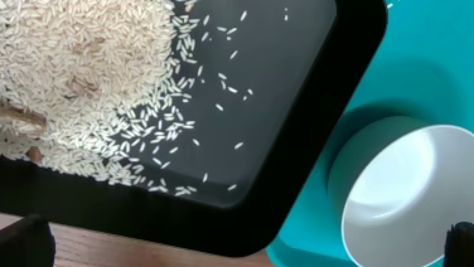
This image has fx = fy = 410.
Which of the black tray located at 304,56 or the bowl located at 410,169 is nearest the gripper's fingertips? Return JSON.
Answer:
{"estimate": "black tray"}
